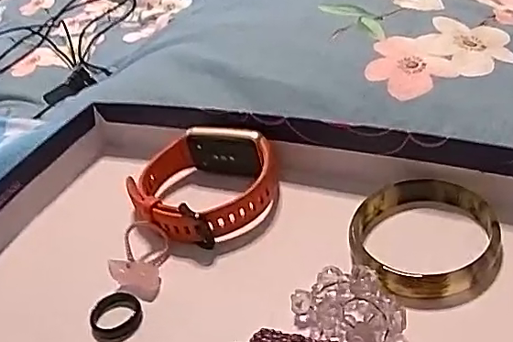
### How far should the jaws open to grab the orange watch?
65 millimeters

